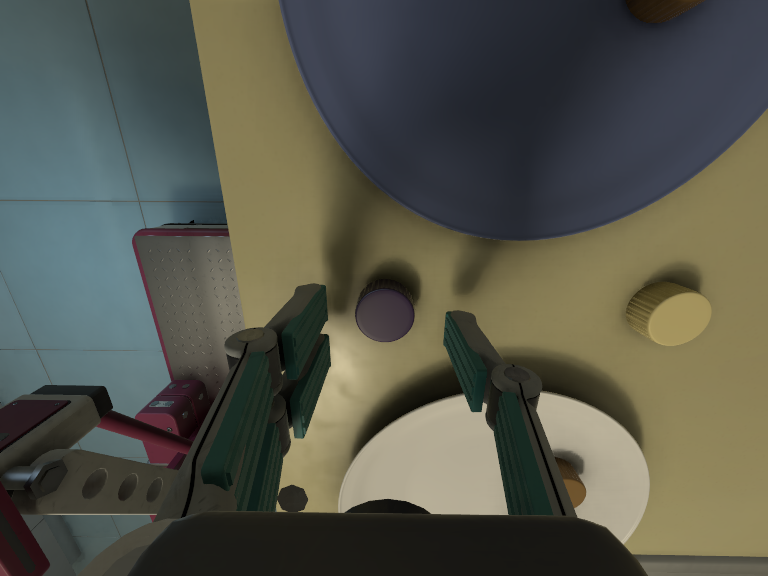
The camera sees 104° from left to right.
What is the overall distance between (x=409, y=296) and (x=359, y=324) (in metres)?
0.030

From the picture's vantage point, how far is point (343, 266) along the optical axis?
160 mm

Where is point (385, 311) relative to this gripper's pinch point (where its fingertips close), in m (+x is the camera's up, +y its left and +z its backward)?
(0.013, 0.000, -0.021)

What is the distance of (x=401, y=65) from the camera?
0.401 feet

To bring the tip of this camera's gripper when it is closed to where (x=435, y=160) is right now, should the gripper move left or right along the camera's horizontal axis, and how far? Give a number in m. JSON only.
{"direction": "right", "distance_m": 0.022}

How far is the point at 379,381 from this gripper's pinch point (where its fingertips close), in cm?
6.4

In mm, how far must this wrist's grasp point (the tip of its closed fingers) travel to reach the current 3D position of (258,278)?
83

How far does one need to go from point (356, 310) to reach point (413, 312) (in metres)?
0.029

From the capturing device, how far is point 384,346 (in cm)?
17.6

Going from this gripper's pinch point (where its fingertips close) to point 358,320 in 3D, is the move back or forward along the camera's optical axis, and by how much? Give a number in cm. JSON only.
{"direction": "forward", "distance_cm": 2.2}

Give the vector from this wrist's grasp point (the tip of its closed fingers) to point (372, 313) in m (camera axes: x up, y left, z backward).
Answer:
(0.012, 0.007, -0.021)

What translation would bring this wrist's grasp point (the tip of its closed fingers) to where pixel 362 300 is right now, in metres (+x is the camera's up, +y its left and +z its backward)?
(0.019, 0.012, -0.019)

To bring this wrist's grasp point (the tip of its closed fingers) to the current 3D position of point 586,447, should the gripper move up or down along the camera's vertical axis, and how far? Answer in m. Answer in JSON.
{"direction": "down", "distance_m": 0.076}

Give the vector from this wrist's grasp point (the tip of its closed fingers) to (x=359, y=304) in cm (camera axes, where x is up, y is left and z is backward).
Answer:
(1.7, 1.3, -1.9)

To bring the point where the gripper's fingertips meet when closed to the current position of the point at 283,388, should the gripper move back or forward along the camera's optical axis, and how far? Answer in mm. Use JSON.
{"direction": "back", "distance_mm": 22}

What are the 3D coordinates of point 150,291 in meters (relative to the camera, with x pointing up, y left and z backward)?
(-0.010, 0.699, -0.890)

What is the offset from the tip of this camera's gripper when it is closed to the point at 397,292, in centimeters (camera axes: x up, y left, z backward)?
(2.3, -0.6, -1.7)

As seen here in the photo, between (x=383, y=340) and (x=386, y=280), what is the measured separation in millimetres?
32

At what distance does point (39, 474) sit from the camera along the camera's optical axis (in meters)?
0.315

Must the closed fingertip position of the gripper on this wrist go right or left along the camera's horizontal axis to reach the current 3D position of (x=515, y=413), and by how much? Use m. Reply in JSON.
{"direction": "right", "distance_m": 0.034}
